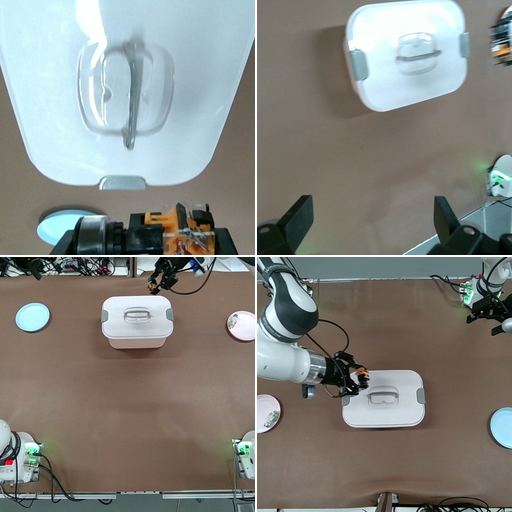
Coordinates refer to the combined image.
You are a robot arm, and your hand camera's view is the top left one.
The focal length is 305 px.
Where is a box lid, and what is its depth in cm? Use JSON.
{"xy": [55, 35], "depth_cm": 26.5}
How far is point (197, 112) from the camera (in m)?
0.342
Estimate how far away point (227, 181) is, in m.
0.711
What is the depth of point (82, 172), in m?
0.397
